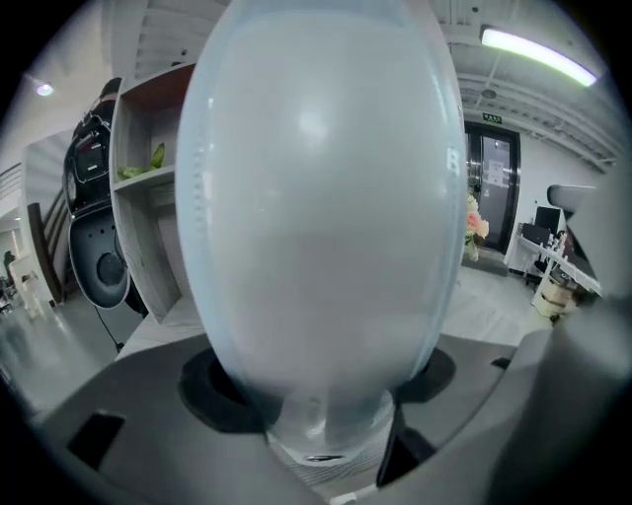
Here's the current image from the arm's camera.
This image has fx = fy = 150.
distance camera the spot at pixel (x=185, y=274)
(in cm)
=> about 34.9 centimetres
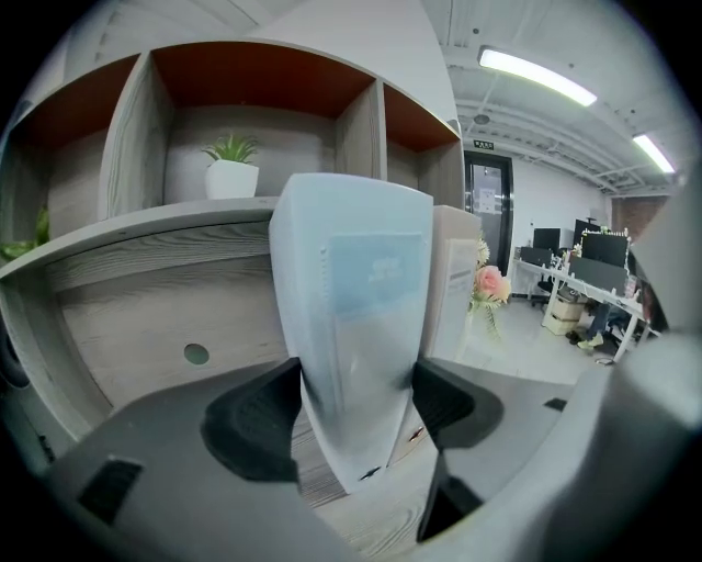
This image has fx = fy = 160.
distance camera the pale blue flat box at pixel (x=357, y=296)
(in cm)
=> about 5.5 centimetres
